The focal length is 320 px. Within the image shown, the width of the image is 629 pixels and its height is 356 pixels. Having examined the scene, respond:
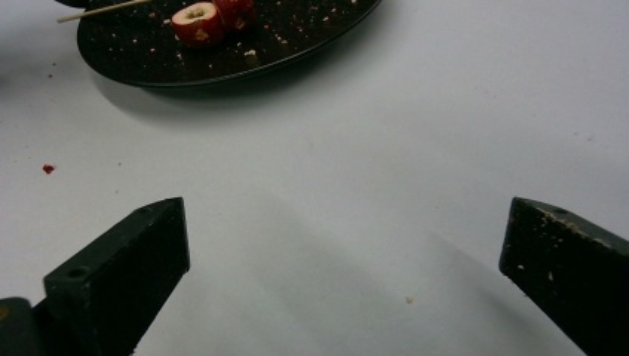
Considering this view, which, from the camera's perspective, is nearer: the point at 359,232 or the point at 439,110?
the point at 359,232

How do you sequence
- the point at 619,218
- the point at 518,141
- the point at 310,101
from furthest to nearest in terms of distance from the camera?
the point at 310,101 > the point at 518,141 > the point at 619,218

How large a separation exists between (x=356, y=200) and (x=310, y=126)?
0.048 metres

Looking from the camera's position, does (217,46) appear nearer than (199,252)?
No

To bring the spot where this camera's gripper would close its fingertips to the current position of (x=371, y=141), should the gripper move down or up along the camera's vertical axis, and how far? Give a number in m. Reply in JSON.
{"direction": "up", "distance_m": 0.023}

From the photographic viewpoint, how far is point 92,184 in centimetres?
15.9

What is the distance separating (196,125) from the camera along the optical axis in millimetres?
174

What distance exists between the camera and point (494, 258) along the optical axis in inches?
4.43

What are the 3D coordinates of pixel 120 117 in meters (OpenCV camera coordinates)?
(-0.112, -0.035, 0.186)

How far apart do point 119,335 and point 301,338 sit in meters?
0.062

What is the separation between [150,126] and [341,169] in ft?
0.366

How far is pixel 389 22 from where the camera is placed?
0.665 ft

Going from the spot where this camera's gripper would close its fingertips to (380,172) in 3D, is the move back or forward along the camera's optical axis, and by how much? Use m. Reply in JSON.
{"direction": "forward", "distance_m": 0.028}

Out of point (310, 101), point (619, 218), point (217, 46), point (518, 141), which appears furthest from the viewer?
point (217, 46)

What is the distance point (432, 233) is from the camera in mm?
121

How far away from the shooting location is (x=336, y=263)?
4.72 inches

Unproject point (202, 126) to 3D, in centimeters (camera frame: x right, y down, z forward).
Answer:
(-6.0, -2.7, 17.2)

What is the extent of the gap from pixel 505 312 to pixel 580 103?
0.351ft

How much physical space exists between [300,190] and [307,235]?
0.84 inches

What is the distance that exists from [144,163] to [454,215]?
14.7 cm

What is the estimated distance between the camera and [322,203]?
135 mm

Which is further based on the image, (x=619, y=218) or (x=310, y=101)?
(x=310, y=101)

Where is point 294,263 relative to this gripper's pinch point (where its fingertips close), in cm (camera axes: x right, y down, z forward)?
(-1.6, 2.6, 1.0)

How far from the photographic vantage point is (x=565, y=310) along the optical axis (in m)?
0.068

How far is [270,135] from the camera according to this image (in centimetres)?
16.2

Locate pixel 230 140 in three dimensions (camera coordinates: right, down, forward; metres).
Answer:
(-0.042, -0.019, 0.164)

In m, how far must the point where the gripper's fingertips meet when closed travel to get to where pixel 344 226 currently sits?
0.020
